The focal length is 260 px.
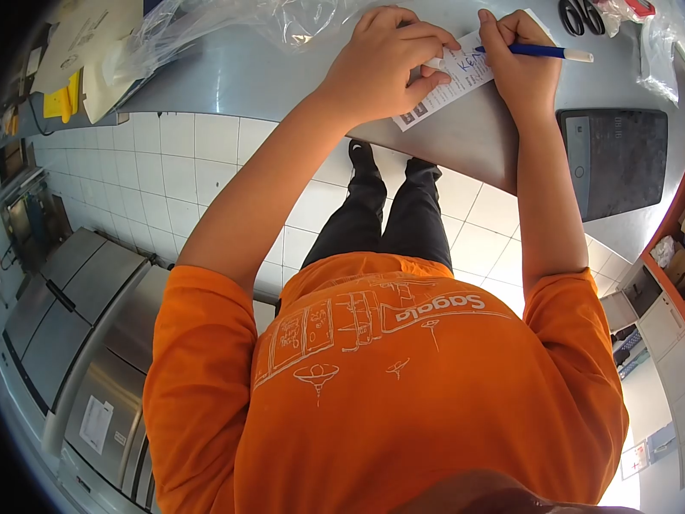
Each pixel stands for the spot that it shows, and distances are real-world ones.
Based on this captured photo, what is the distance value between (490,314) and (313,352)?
143mm

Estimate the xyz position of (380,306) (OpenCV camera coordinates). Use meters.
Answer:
(0.032, 0.042, 0.218)

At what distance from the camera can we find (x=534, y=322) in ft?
0.736

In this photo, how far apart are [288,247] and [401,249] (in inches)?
40.68

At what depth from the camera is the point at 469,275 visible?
1387mm

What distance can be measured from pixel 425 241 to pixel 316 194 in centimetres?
83.9

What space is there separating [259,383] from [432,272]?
1.346 feet

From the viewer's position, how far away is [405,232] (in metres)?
0.615

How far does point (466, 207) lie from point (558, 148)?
1110mm

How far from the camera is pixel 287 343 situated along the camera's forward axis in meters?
0.183

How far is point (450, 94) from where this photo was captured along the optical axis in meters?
0.219

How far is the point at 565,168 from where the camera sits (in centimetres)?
18.8

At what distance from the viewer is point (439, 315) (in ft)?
0.638

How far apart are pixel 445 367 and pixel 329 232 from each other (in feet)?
1.857

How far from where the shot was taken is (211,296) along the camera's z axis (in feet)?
0.652

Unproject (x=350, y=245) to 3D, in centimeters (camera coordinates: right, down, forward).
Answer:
(2.0, -3.0, 66.4)

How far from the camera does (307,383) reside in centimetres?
16.0

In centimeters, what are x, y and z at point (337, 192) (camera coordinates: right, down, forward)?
(-2.7, -31.5, 126.6)
